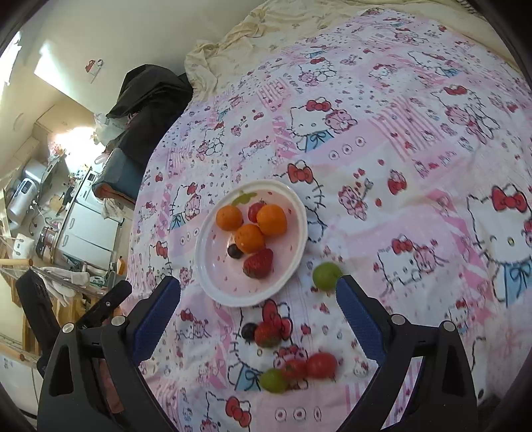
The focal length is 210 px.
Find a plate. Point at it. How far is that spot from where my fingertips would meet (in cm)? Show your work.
Where the fingertips would meet: at (259, 277), depth ≈ 12.9 cm
Plate: at (222, 278), depth ≈ 30.9 cm
Forward = object depth − fingertip depth = 30.9 − 12.9 = 18.0 cm
Right of the fingertips ≈ -5.6 cm
Down from the fingertips ≈ 5.3 cm
Distance = √(forward² + right² + down²) = √(18.0² + (-5.6)² + 5.3²) = 19.6 cm
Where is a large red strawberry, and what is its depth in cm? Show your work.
Location: (257, 266)
Edges: (244, 261), (271, 265)
Span in the image = √((271 − 244)² + (265 − 261)²) = 27 px
Real span ≈ 3.6 cm
Depth = focal length × real span / span in the image = 210 × 3.6 / 27 = 28.0 cm
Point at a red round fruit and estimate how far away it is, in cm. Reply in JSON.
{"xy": [320, 365], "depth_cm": 15.5}
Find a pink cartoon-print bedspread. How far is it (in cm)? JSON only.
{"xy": [396, 126], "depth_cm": 21.1}
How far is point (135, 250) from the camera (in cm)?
46.6
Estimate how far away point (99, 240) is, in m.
2.023
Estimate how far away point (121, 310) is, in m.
0.398
